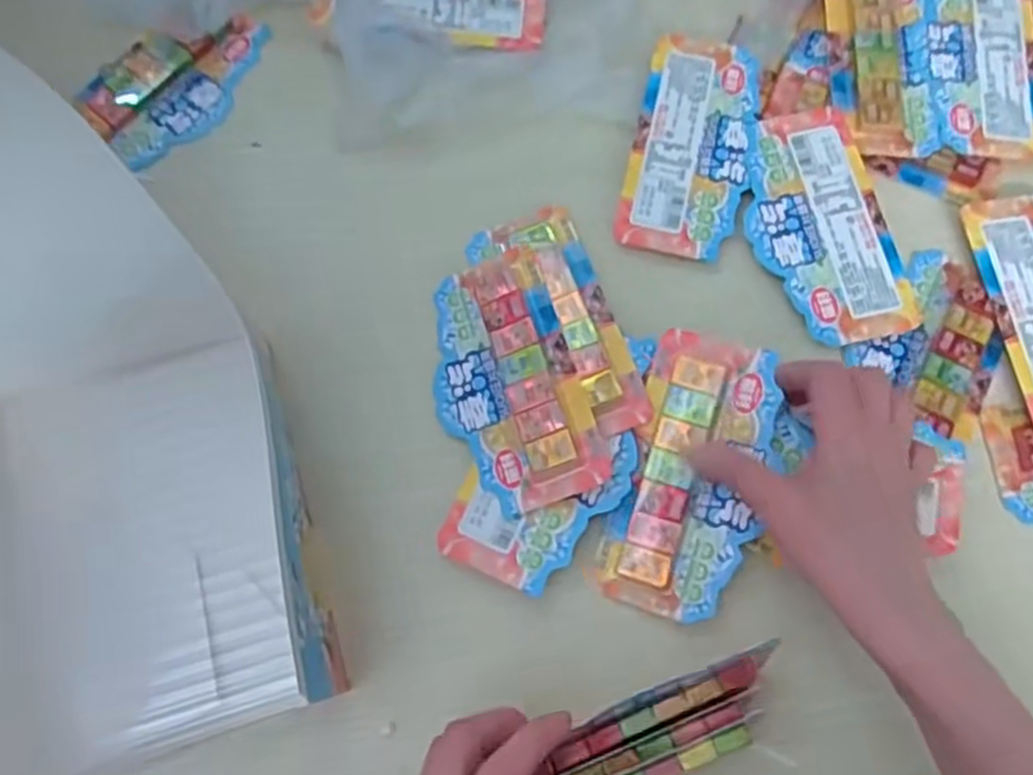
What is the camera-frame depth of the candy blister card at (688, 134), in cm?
47.0
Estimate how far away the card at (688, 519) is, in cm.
40.6
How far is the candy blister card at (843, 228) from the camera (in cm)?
45.7
